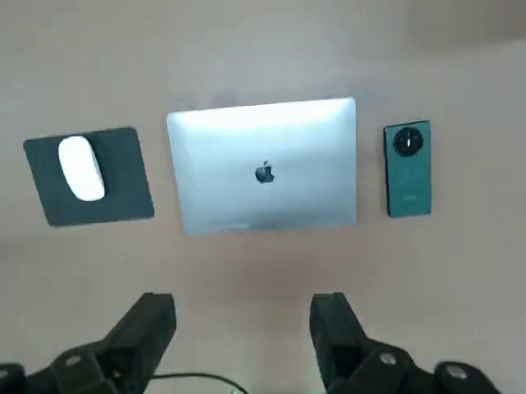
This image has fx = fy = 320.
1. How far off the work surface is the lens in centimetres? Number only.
53.8
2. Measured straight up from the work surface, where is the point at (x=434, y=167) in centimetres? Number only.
0.0
